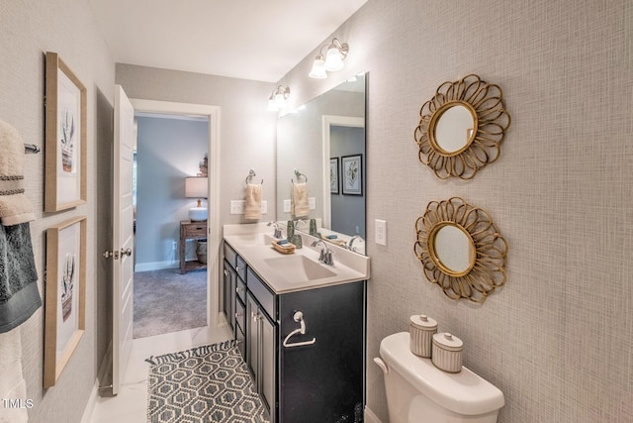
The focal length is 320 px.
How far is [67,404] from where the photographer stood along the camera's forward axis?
4.72 feet

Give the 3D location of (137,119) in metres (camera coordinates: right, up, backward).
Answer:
(-2.67, 1.38, -4.79)

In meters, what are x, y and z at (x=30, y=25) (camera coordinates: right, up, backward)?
(-0.92, 0.60, -1.03)

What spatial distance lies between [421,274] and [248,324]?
4.06 ft

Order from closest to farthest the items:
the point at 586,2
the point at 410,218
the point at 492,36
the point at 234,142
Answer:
the point at 586,2, the point at 492,36, the point at 410,218, the point at 234,142

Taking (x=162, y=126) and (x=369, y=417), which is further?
(x=162, y=126)

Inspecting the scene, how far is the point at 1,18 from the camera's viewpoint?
2.78ft

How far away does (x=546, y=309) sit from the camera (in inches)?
36.5

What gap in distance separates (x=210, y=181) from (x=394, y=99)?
1936 mm

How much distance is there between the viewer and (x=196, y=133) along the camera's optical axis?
16.6 feet

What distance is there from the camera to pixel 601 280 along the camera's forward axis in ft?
2.66

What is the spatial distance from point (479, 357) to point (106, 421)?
202 centimetres

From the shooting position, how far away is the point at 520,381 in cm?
99

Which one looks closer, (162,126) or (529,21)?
(529,21)

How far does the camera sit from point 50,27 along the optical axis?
1.20 metres

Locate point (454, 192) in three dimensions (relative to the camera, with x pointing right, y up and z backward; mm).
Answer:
(526, 72, -1218)

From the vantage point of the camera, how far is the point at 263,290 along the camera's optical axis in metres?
1.73

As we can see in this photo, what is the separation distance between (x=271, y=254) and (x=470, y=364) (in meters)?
1.46

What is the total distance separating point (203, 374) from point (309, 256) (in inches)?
44.1

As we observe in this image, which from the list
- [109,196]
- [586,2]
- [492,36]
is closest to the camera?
[586,2]

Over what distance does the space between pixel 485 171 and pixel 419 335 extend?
0.63 m

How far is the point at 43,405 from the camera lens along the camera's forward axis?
1.14 metres

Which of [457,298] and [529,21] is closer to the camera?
[529,21]
